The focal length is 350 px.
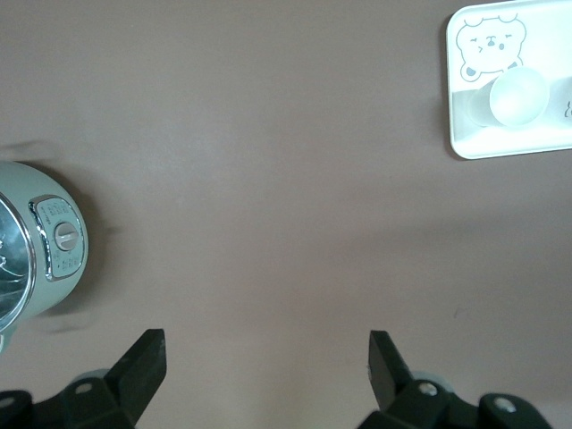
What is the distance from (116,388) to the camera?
115mm

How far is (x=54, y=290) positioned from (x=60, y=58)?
354mm

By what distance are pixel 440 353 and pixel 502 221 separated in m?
0.246

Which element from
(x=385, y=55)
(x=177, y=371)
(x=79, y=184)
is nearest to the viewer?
(x=385, y=55)

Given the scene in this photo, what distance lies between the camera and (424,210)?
0.556 meters

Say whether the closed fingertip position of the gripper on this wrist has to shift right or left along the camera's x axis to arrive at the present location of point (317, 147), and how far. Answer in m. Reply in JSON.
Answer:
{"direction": "right", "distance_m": 0.056}

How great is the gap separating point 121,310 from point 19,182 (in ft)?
0.834

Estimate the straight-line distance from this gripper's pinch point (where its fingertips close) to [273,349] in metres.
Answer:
0.465

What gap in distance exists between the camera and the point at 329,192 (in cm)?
55.5

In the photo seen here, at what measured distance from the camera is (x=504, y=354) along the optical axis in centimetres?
59.0

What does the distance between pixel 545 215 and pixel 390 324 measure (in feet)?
1.005

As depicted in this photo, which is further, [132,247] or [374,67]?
[132,247]

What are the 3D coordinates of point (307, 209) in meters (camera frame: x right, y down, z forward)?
(0.031, -0.014, 0.560)

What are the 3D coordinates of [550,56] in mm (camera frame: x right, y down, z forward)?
(393, -243, 516)

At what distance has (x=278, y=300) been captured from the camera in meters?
0.585

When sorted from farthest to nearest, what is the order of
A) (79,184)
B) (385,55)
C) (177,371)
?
(177,371) > (79,184) > (385,55)

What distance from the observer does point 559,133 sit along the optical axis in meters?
0.532

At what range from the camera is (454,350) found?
591 millimetres

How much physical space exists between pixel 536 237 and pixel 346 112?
371mm

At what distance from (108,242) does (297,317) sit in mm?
341

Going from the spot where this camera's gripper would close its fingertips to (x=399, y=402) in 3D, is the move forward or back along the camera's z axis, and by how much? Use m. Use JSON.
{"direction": "back", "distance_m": 0.059}

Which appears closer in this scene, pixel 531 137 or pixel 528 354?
pixel 531 137

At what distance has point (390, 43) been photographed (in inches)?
20.44

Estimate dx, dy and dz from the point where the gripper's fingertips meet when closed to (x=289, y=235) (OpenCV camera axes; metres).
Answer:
(0.011, -0.034, 0.403)

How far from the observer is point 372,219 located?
0.560 meters

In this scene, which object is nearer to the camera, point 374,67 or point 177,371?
point 374,67

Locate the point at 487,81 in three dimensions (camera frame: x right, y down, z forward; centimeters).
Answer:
(30.3, -20.8, 52.3)
